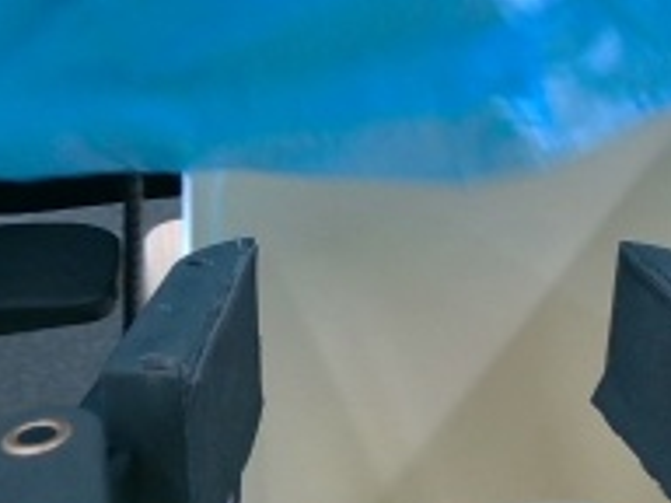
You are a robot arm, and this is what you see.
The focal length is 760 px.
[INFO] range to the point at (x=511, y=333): 27.5 centimetres
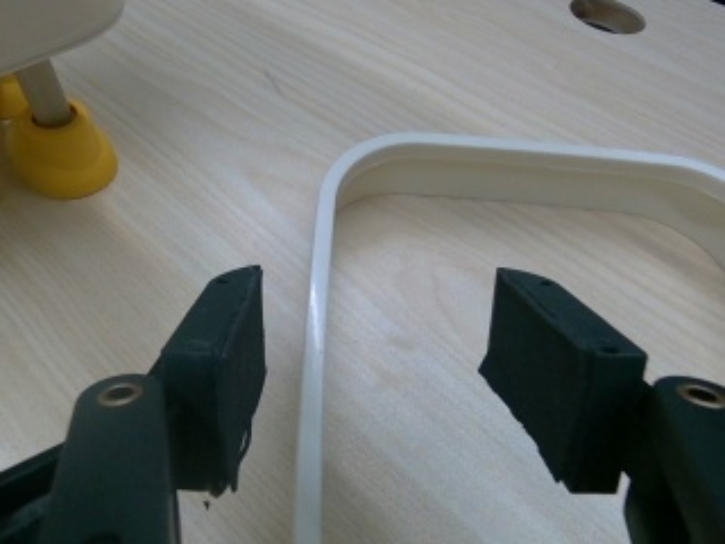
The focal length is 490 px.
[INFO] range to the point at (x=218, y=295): 8.7 centimetres
